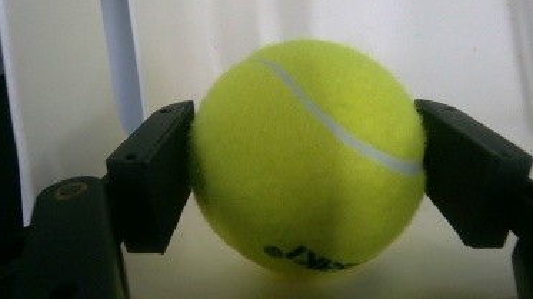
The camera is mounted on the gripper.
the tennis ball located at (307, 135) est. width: 6 centimetres
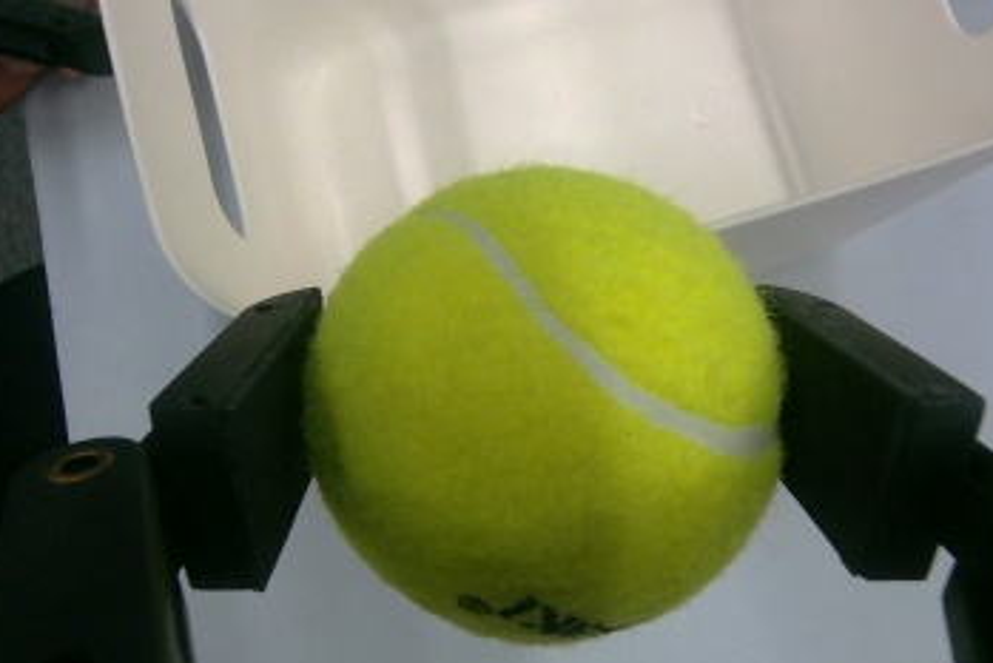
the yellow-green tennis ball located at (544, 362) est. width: 6 centimetres
